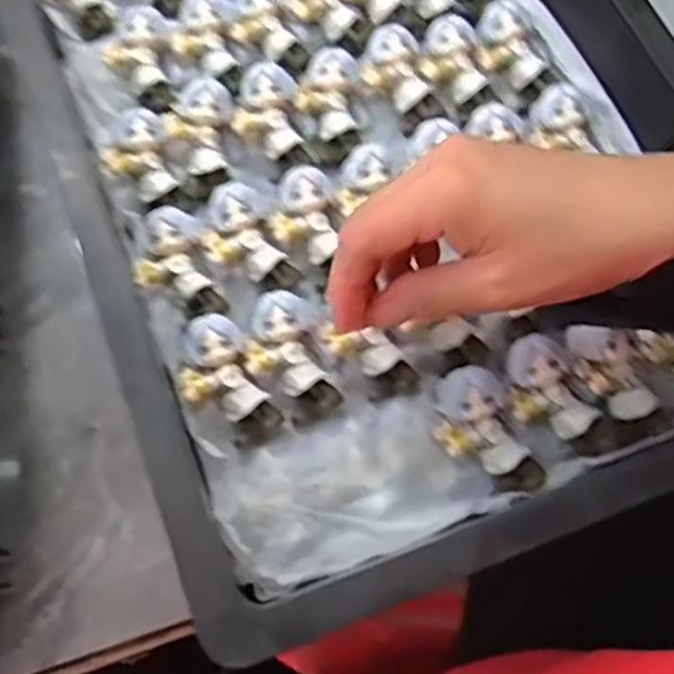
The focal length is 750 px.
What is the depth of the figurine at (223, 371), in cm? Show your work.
Edges: (191, 320), (253, 445)
Physical span ~ 6.6 cm
Span in pixels = sqrt((253 - 191)**2 + (445 - 320)**2) = 140 px
Distance = focal length * physical span / span in pixels = 750 * 6.6 / 140 = 35.4 cm
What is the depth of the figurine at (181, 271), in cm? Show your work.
Edges: (155, 208), (193, 317)
Physical span ~ 5.8 cm
Span in pixels = sqrt((193 - 155)**2 + (317 - 208)**2) = 115 px
Distance = focal length * physical span / span in pixels = 750 * 5.8 / 115 = 37.8 cm
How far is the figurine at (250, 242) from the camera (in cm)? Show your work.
Edges: (229, 181), (285, 289)
Physical span ~ 6.2 cm
Span in pixels = sqrt((285 - 229)**2 + (289 - 181)**2) = 122 px
Distance = focal length * physical span / span in pixels = 750 * 6.2 / 122 = 38.1 cm
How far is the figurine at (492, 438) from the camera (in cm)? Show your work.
Edges: (461, 366), (523, 491)
Physical span ~ 6.6 cm
Span in pixels = sqrt((523 - 461)**2 + (491 - 366)**2) = 140 px
Distance = focal length * physical span / span in pixels = 750 * 6.6 / 140 = 35.4 cm
